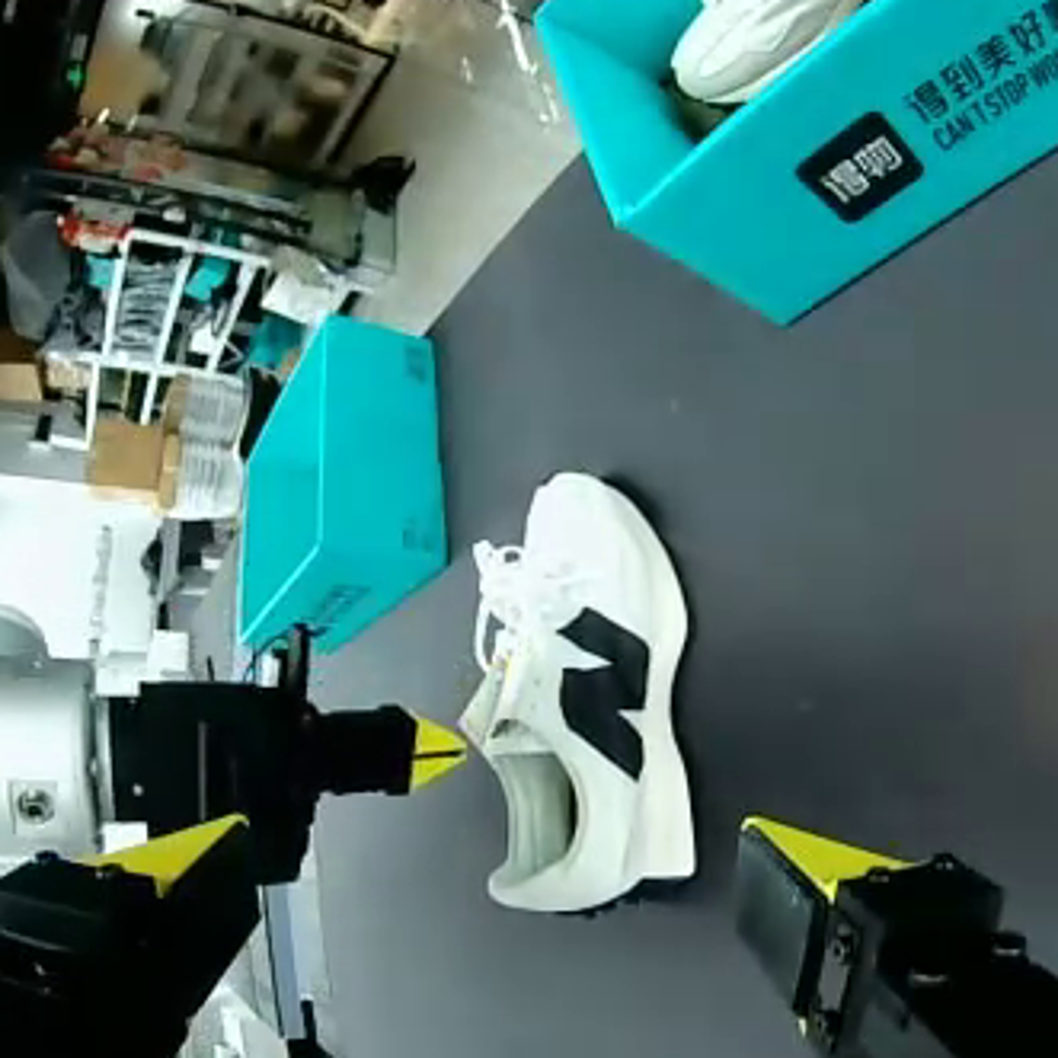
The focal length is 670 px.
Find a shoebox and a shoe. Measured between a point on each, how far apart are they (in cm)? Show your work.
Shoebox: pixel (918, 116), depth ~ 20.6 cm
Shoe: pixel (570, 711), depth ~ 38.3 cm
Offset across the image ~ 32.6 cm
Depth offset = 38.3 - 20.6 = 17.7 cm
Distance = sqrt(offset across the image**2 + depth offset**2) = sqrt(32.6**2 + 17.7**2) = 37.1 cm
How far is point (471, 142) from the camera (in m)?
2.644
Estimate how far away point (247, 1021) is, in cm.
220.7
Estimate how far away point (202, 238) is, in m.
2.825
